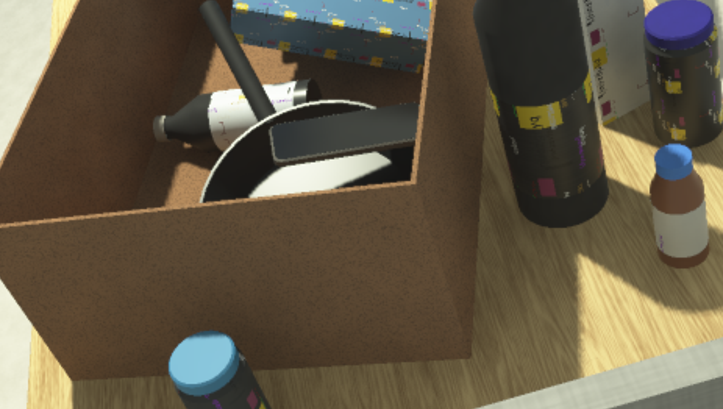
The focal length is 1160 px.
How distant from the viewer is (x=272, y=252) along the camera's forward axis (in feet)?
3.171

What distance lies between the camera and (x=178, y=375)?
3.103 ft

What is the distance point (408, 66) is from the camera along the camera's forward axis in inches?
51.66

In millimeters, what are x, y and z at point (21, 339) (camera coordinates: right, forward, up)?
(-652, 2197, -259)

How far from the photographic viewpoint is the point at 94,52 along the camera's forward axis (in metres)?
1.247

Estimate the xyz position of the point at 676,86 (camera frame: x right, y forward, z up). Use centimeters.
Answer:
(29.1, 109.2, 10.9)

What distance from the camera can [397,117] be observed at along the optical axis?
1.145 meters

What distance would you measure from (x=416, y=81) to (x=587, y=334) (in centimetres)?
41.7

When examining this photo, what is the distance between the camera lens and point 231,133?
4.207 ft

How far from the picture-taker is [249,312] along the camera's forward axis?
1.029m

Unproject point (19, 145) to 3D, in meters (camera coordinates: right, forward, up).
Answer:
(-0.323, 1.082, 0.055)

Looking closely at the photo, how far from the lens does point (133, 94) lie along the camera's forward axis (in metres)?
1.331

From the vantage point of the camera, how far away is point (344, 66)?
4.546 ft
